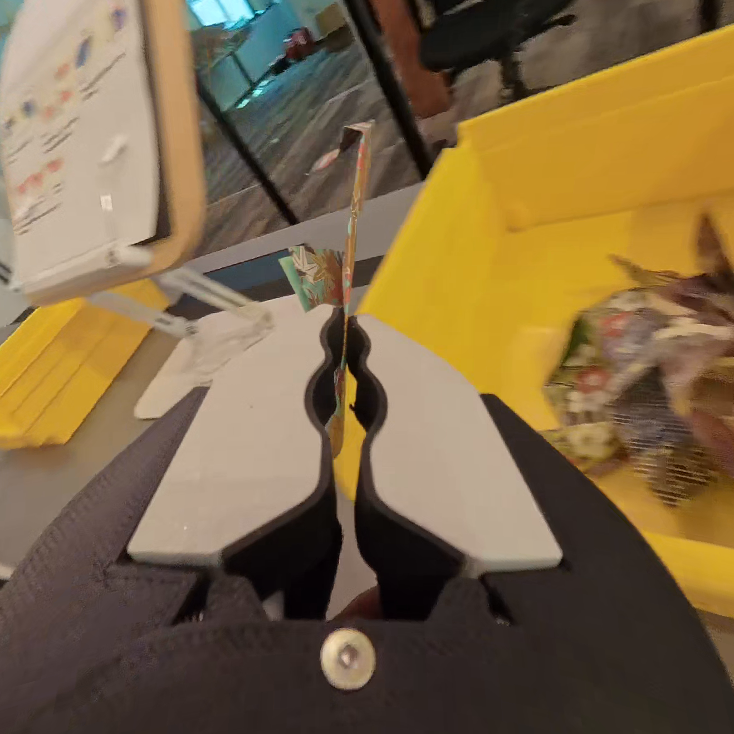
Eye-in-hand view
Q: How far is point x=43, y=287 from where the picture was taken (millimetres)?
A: Around 402 mm.
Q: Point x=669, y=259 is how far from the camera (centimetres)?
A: Around 30.2 cm.
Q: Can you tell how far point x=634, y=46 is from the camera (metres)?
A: I'd estimate 1.973 m.
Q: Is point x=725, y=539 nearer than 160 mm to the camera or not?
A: no
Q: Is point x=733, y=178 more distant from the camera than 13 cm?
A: yes
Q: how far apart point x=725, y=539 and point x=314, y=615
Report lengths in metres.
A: It comes to 0.204 m.
